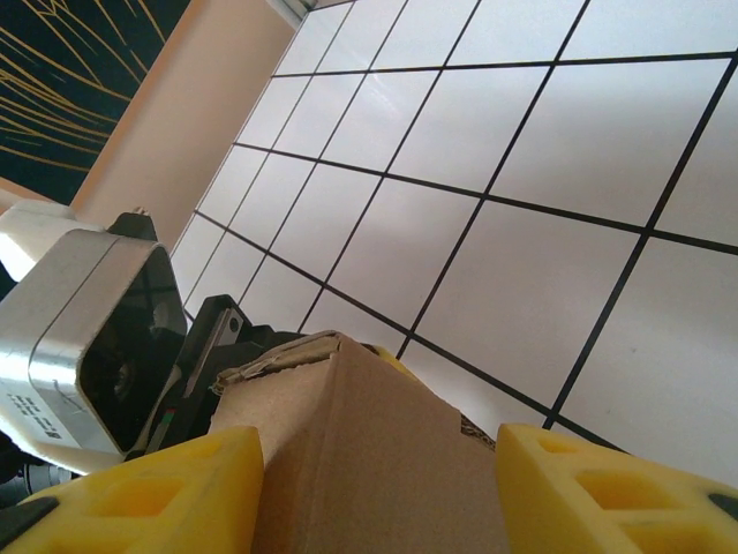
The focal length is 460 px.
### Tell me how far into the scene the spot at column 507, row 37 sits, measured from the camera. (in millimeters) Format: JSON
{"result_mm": 333}

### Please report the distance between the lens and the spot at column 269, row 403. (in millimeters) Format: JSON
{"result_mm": 107}

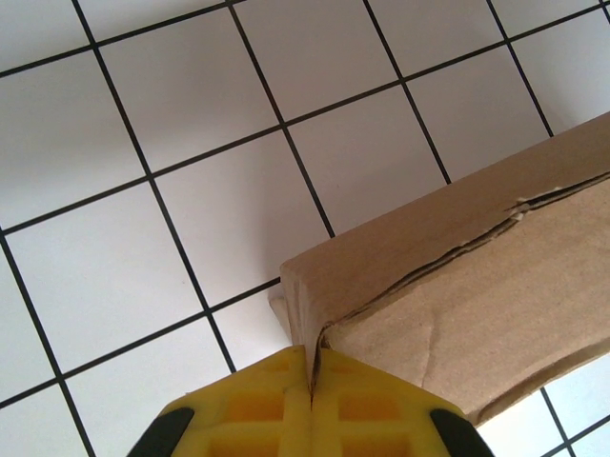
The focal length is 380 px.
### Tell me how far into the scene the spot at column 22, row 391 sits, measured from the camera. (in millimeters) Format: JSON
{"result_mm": 234}

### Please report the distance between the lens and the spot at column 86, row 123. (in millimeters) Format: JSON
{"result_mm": 254}

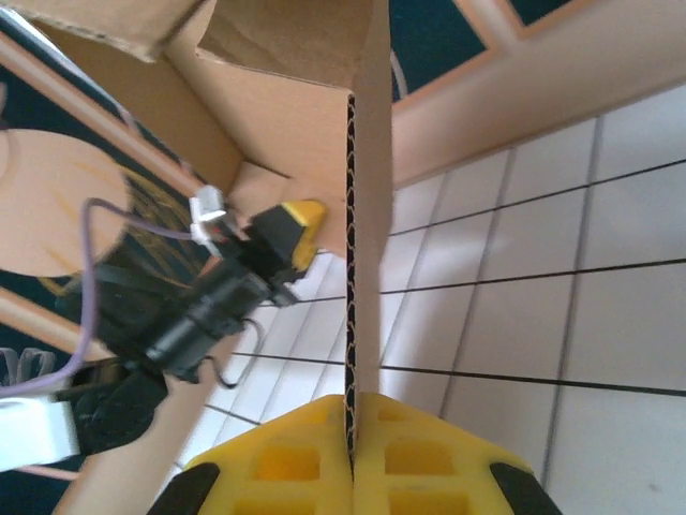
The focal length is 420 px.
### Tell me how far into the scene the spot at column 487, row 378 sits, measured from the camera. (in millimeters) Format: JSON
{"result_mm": 369}

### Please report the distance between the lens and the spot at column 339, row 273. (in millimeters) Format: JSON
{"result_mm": 670}

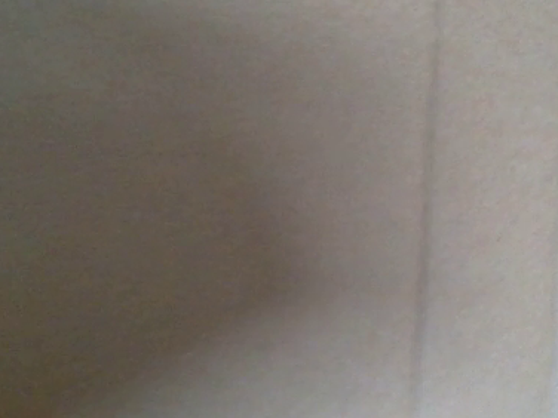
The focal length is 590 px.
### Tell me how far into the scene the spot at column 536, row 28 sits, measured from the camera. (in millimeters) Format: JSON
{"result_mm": 170}

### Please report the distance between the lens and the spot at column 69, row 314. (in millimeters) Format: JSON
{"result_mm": 100}

